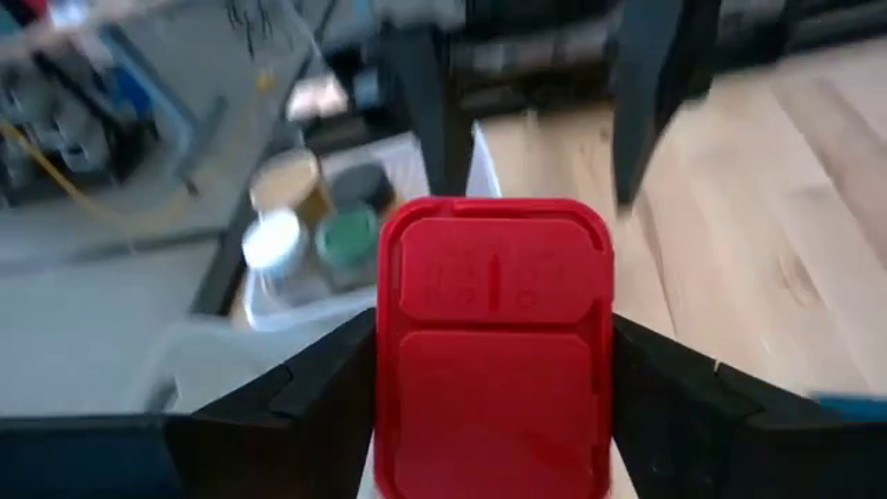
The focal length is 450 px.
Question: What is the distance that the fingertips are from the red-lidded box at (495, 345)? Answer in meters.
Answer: 0.024 meters

